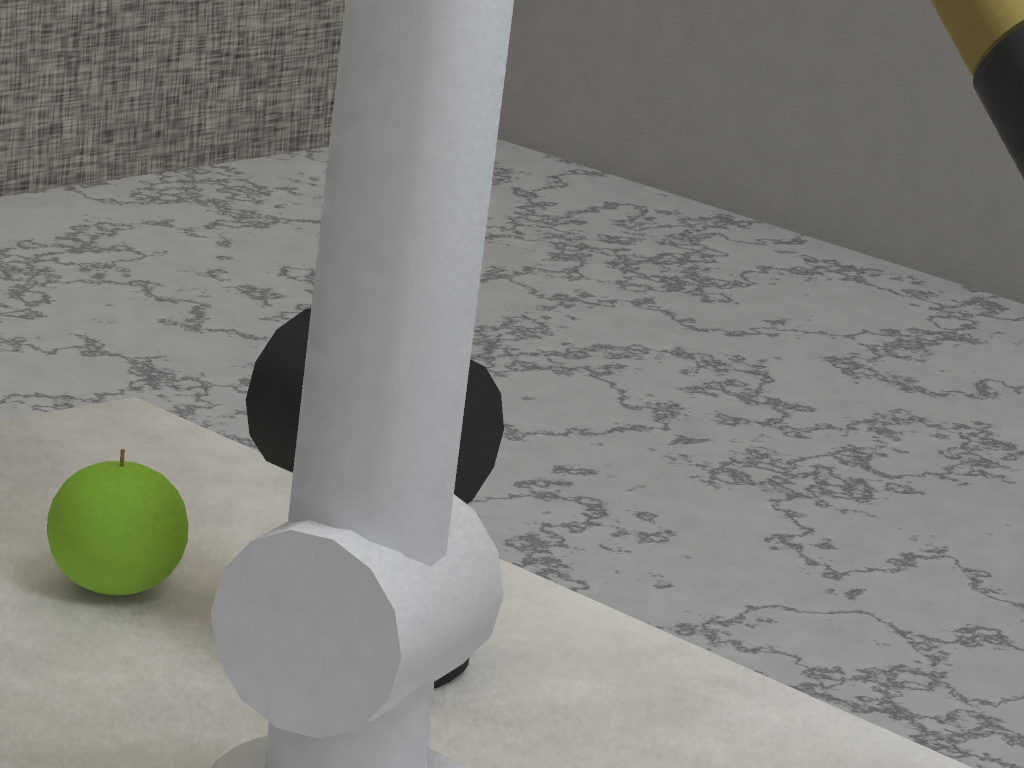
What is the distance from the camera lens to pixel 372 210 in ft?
7.000

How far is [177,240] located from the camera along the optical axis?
20.396 ft

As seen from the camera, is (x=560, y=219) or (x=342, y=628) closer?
(x=342, y=628)

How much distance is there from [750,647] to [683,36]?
202.5cm

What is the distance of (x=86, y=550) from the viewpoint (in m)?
2.562

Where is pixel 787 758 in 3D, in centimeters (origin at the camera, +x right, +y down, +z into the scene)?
(15.2, 20.7, 244.0)

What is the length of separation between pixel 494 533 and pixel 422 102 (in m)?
3.003

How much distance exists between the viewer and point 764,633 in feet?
15.919

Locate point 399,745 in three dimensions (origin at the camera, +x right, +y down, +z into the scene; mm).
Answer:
(-57, 182, 2223)

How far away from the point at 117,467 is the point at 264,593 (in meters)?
0.413

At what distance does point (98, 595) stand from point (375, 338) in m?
0.501

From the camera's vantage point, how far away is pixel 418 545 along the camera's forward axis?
2.193m

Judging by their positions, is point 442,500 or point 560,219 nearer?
point 442,500

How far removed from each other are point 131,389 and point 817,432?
86.7 centimetres

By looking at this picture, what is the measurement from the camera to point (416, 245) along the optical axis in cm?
213.7

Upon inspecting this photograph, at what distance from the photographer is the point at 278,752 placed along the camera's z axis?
7.334 feet

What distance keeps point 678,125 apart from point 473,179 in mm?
4571

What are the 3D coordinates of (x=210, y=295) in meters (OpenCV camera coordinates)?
(-0.407, -0.119, 5.960)

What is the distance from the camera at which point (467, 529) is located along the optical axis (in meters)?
2.246

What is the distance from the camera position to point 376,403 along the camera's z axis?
85.07 inches

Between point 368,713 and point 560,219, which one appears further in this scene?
point 560,219
